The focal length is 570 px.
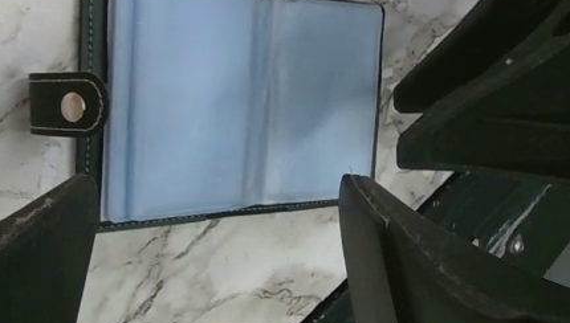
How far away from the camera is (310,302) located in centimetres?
30.6

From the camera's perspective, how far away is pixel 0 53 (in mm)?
195

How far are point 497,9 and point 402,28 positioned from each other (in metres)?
0.08

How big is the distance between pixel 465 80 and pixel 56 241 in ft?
0.65

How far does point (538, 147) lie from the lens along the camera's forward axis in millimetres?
222

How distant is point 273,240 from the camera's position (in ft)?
0.93

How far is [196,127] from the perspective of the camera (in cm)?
23.5

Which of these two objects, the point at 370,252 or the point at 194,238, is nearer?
the point at 370,252

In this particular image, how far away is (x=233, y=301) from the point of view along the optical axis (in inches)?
10.85

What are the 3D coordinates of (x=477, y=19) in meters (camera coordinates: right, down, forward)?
(0.082, -0.061, 0.244)

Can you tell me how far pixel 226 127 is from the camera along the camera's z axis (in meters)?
0.24

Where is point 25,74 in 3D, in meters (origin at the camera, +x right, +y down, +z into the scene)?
(-0.095, -0.032, 0.202)

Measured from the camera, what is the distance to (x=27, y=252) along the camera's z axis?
0.10m

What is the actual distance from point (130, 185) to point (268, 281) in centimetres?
9.7

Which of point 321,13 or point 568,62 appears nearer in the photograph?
point 568,62

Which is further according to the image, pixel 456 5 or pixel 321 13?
pixel 456 5

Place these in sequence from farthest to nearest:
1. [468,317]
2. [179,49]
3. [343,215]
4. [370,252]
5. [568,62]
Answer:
[179,49], [568,62], [343,215], [370,252], [468,317]

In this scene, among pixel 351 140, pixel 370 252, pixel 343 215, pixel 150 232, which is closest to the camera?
pixel 370 252

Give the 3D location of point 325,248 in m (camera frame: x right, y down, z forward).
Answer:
(0.021, 0.045, 0.306)

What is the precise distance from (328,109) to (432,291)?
0.20m

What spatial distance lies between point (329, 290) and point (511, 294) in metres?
0.24

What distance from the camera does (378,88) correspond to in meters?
0.30

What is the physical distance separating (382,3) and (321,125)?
7.9 centimetres
